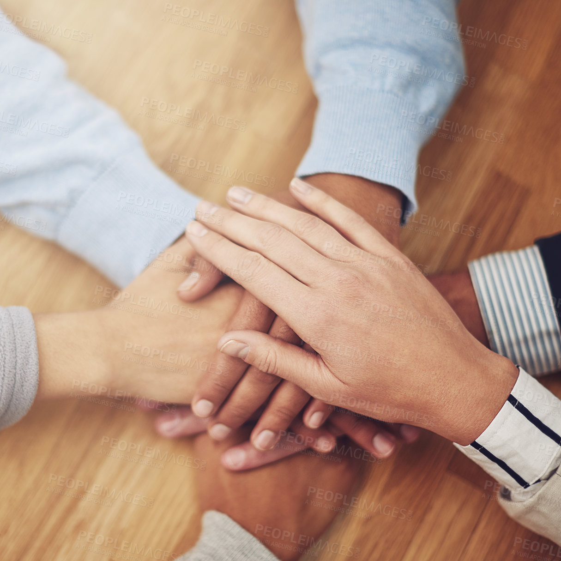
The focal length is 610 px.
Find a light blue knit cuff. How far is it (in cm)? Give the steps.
Position in the image: (127, 217)
Edges: (82, 256), (170, 179)
Span in the image = sqrt((170 - 82)^2 + (256 - 179)^2) = 117 px
True span ≈ 7.7 cm
Distance = focal length * true span / span in the image = 610 * 7.7 / 117 = 40.1 cm
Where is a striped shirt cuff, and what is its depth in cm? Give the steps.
Position in the image: (524, 438)
Edges: (501, 483), (549, 392)
Span in the image = sqrt((549 - 501)^2 + (483 - 392)^2) = 103 px
True span ≈ 5.8 cm
Distance = focal length * true span / span in the image = 610 * 5.8 / 103 = 34.3 cm
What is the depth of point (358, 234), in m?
0.362
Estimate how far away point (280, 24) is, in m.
0.442
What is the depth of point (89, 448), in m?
0.401
